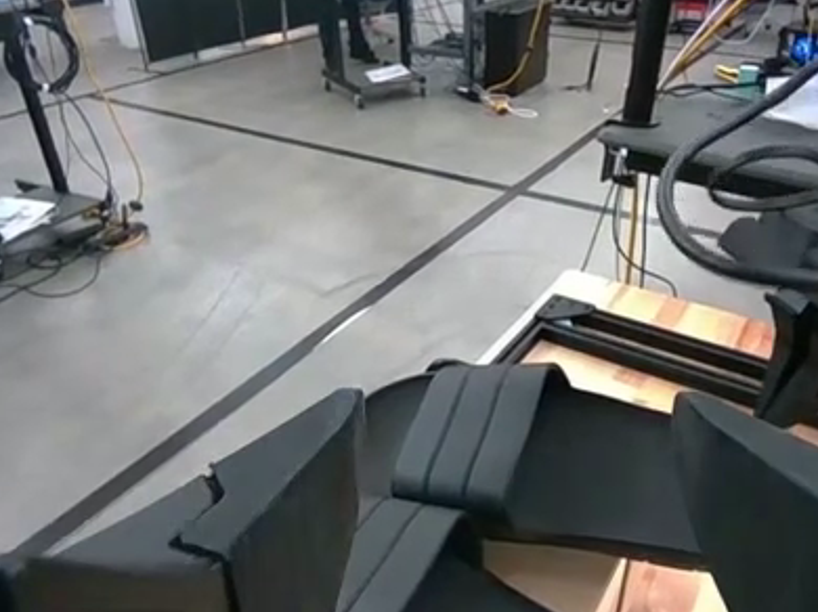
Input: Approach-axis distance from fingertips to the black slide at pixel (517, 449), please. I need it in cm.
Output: 22.5
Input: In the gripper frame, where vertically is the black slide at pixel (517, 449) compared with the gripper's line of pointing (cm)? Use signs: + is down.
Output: +14.9
